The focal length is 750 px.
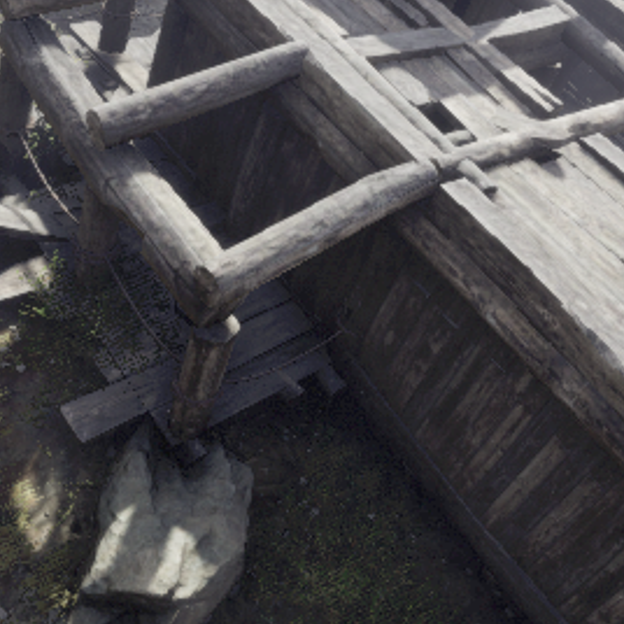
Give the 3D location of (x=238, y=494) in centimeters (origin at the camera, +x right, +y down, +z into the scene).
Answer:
(-71, 191, 805)

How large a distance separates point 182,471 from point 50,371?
1.88m

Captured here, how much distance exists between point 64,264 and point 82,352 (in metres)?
1.11

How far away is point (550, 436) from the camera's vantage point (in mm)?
7097

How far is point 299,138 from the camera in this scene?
28.9ft

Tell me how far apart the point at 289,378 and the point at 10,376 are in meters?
3.08

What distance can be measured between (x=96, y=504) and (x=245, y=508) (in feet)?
5.08

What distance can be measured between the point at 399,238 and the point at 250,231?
303 centimetres

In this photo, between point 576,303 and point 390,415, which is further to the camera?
point 390,415

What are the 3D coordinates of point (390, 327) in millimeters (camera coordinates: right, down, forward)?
(932, 167, 8461)

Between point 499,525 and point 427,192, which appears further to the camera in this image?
point 499,525

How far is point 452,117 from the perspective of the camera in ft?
27.9

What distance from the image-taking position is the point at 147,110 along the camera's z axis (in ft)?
25.3

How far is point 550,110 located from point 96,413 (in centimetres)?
630

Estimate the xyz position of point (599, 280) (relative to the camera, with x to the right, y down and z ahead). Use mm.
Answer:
(2836, -309, 6975)

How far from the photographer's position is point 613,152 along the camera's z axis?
8417 mm

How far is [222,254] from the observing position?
21.7ft

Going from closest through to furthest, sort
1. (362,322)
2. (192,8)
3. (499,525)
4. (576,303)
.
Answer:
(576,303) → (499,525) → (362,322) → (192,8)

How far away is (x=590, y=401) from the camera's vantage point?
21.3 ft

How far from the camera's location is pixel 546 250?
22.7 feet

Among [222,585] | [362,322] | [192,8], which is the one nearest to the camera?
[222,585]

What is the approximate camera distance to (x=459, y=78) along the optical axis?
9.16 meters
